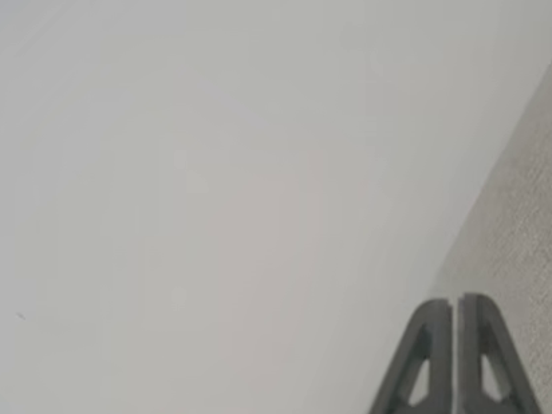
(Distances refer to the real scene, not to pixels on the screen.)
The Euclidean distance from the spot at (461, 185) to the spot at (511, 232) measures 30.8 centimeters.
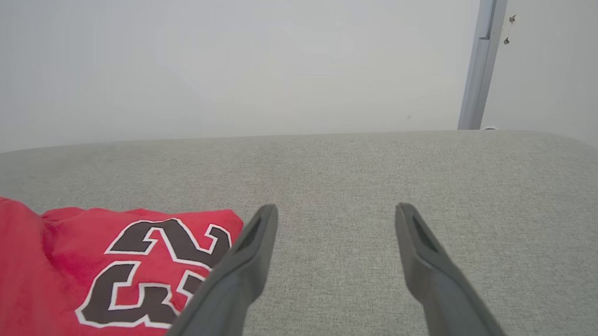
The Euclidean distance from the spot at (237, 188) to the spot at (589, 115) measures 74.2 centimeters.
